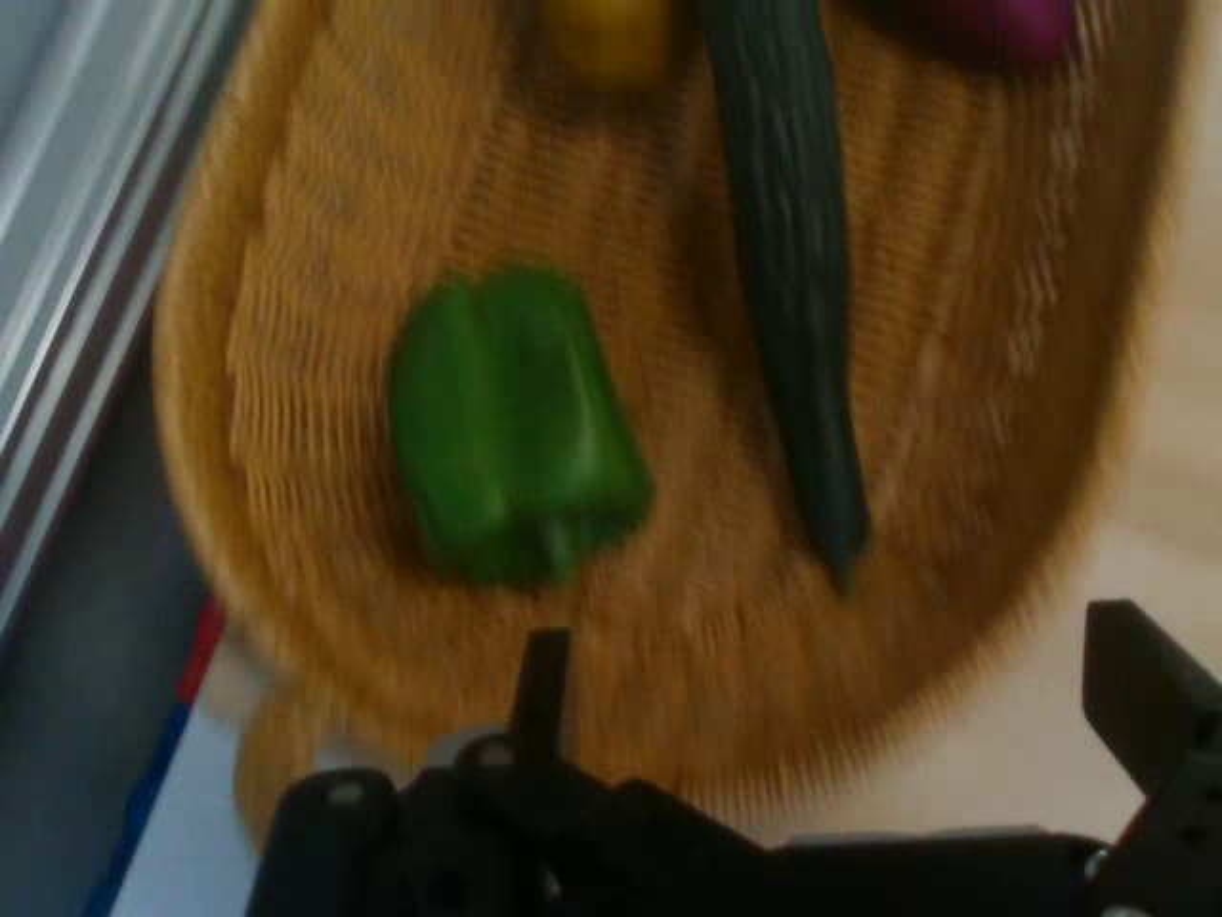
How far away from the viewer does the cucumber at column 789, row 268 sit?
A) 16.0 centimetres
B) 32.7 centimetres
B) 32.7 centimetres
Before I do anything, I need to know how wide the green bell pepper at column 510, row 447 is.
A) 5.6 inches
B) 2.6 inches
B) 2.6 inches
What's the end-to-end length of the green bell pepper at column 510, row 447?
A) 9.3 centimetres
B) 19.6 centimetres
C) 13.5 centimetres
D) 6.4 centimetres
A) 9.3 centimetres
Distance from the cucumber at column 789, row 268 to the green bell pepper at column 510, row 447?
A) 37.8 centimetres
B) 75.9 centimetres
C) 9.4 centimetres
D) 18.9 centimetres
C) 9.4 centimetres
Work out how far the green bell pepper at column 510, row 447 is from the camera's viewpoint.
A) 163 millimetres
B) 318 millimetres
B) 318 millimetres
